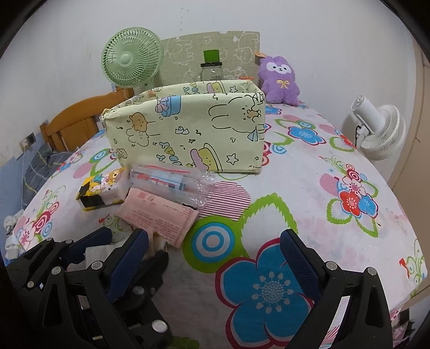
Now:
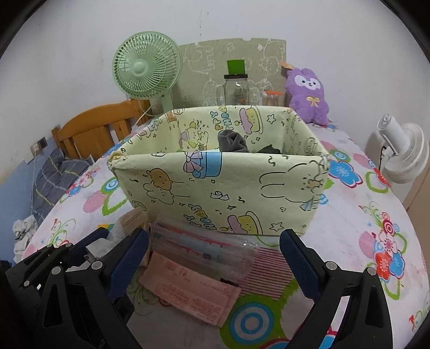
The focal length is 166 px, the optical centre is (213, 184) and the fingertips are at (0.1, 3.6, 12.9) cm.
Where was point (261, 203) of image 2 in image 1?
[214, 135]
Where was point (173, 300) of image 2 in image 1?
[139, 223]
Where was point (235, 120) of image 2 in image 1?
[203, 93]
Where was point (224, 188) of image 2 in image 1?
[184, 123]
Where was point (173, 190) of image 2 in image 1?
[148, 131]
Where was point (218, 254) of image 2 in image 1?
[181, 183]
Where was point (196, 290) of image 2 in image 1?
[160, 212]
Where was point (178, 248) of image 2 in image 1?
[150, 181]
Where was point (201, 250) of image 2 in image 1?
[167, 180]
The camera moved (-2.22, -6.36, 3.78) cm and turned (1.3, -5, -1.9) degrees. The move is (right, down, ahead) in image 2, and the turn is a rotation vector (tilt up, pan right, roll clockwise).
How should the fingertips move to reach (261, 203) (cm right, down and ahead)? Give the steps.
In image 1: (214, 135)
Lens distortion: small
Without the rotation = (214, 135) rotated by (-1.3, 5, 1.9) degrees = (230, 139)
Parallax in y = 139 - 203 = -64 px
Pixels from centre = 139 - 184 = -45 px
Depth = (focal length * move down - pixels from centre * move ahead) / parallax = (166 * (-6.36) - (-45) * 3.78) / (-64) = (-1055.76 - (-170.1)) / (-64) = -885.66 / (-64) = 13.8 cm
Right of the camera = (x - centre x) * depth / focal length = (261 - 213) * 13.8 / 166 = 4.0 cm
Down from the camera = (y - centre y) * depth / focal length = (203 - 184) * 13.8 / 166 = 1.6 cm
Offset = (right, down, depth) - fingertips = (4.0, 1.6, 13.8) - (0.1, 3.6, 12.9) = (3.9, -2.0, 0.9) cm
Is that point where the fingertips would close? maybe
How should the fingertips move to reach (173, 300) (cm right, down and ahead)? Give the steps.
In image 1: (139, 223)
Lens distortion: too large to triangulate
Depth by eye ~ 11.5 cm
Right of the camera ~ -3.5 cm
Down from the camera ~ 10.1 cm
Offset = (right, down, depth) - fingertips = (-3.5, 10.1, 11.5) - (0.1, 3.6, 12.9) = (-3.6, 6.5, -1.4) cm
Is that point where the fingertips would close? no
